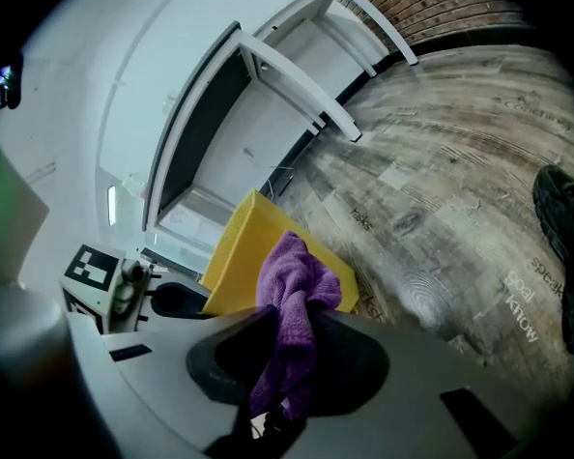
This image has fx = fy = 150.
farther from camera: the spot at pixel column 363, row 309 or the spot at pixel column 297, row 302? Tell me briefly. The spot at pixel column 363, row 309, by depth.
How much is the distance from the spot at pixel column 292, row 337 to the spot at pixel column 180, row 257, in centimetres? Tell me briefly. About 310.8cm.
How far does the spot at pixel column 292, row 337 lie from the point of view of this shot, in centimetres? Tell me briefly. About 7.5cm.
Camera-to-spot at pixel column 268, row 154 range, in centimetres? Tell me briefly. 127.7cm.
